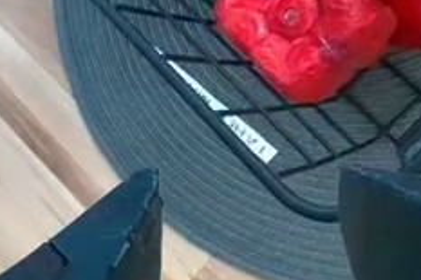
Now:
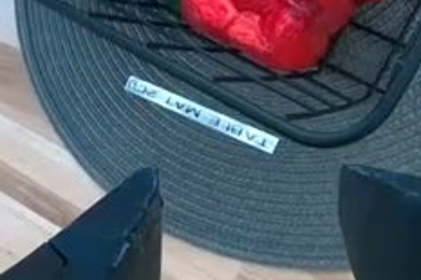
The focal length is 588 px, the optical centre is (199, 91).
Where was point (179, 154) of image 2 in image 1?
[179, 136]
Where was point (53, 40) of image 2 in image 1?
out of view
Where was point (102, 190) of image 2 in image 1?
[97, 150]
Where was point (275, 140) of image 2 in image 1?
[274, 150]
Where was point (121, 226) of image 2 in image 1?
on the gripper
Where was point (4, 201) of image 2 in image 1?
[3, 128]
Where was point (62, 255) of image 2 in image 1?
on the gripper
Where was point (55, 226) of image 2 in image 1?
[44, 167]
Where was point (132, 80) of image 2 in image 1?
hidden
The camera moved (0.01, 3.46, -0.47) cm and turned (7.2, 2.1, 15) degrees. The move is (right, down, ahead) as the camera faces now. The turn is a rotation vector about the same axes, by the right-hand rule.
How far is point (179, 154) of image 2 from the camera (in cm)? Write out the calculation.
Match in image 1: (179, 136)
Lens distortion: small
With the camera's turn undone = (179, 136) rotated by (-7.2, -2.1, -15) degrees = (179, 217)
Parallax in y = 217 - 154 = 63 px
Pixels from centre = 217 - 91 = 126 px
Depth = (focal length × move down - pixels from centre × move ahead) / parallax = (588 × 3.46 - 126 × (-0.47)) / 63 = (2034.48 - (-59.22)) / 63 = 2093.7 / 63 = 33.2 cm
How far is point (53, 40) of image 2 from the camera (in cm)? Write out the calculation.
Match in image 1: out of view, so can't triangulate
Depth by eye ≈ 37.6 cm
